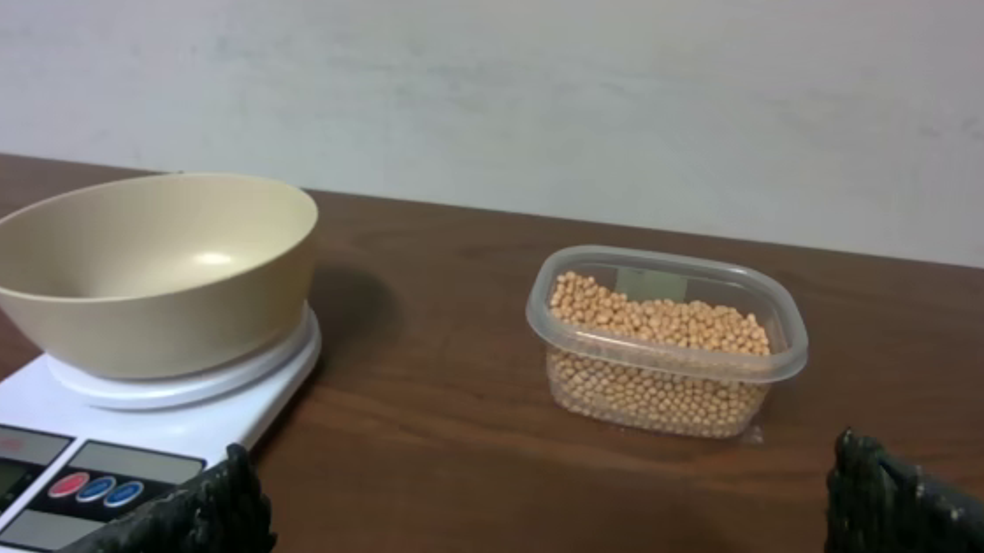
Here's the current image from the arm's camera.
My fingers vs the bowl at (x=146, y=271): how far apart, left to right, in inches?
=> 10.2 inches to the left
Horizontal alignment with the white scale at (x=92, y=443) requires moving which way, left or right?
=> left
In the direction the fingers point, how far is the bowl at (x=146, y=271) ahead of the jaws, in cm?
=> 27.7 centimeters
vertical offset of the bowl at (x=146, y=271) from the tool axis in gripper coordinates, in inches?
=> 2.6 inches down
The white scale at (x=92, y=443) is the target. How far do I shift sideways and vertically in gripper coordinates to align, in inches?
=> 8.8 inches to the left, then 4.4 inches down
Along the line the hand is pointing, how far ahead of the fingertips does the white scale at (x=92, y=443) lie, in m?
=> 0.155 meters
